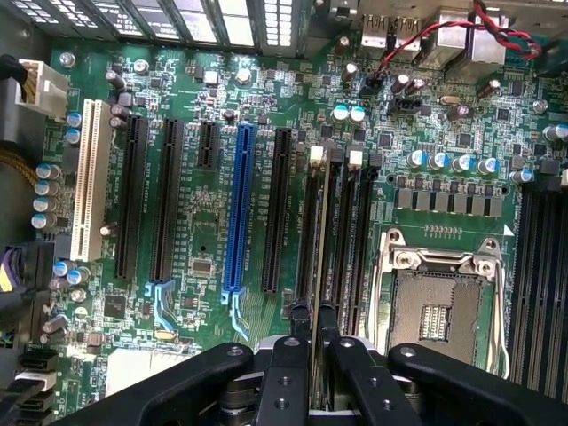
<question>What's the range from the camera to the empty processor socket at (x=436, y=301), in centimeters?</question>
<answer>About 19.8 cm.</answer>
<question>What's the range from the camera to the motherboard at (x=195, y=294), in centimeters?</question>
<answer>About 19.9 cm.</answer>
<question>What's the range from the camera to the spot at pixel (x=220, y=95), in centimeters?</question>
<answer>About 19.8 cm.</answer>
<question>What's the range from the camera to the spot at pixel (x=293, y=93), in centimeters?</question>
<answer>About 19.9 cm.</answer>
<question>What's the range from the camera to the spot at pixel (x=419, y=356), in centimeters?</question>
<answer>About 10.1 cm.</answer>
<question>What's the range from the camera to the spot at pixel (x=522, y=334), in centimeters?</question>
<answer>About 19.8 cm.</answer>
